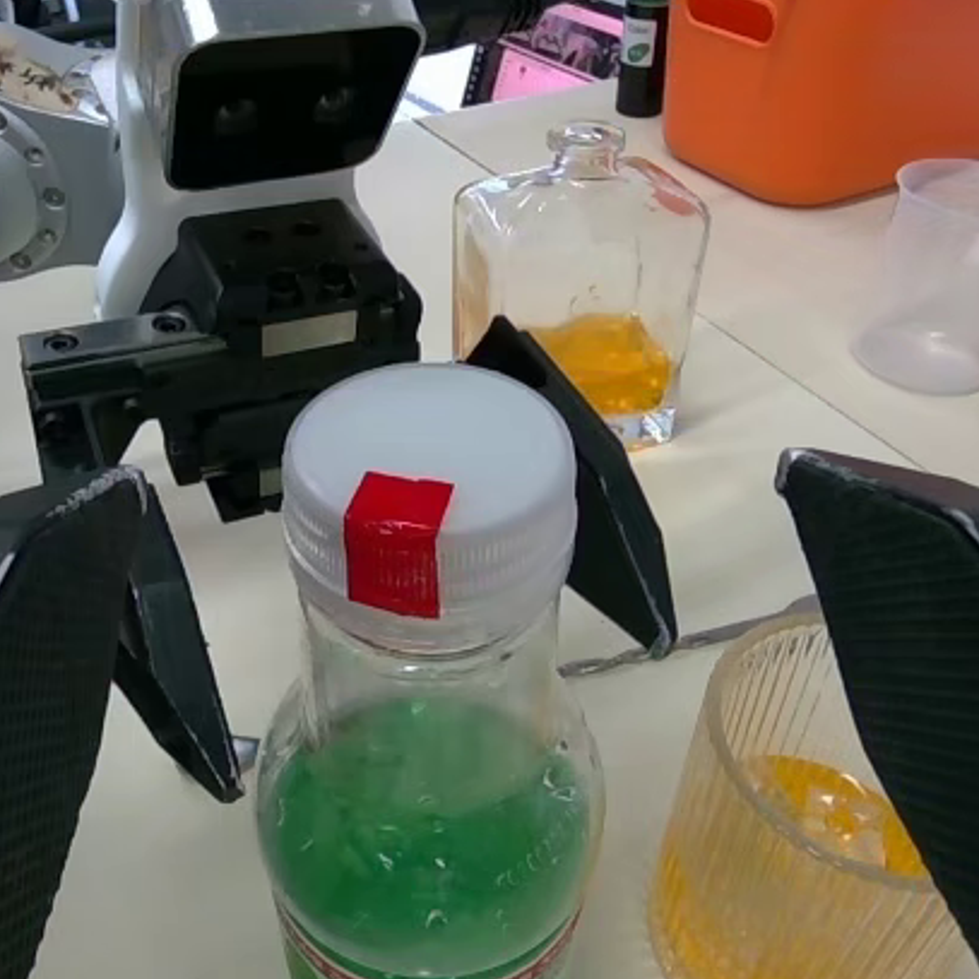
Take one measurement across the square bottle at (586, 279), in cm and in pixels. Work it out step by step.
True span ≈ 10.1 cm
Edges: (453, 255), (697, 300)
Apparent span = √((697 − 453)² + (300 − 255)²) = 248 px
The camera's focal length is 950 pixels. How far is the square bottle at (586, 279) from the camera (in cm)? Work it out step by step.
Depth = focal length × true span / apparent span = 950 × 10.1 / 248 = 38.7 cm
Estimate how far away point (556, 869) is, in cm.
15.0
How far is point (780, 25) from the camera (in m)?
0.547
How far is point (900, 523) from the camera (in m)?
0.080
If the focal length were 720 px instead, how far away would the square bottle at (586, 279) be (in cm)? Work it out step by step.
Depth = focal length × true span / apparent span = 720 × 10.1 / 248 = 29.3 cm
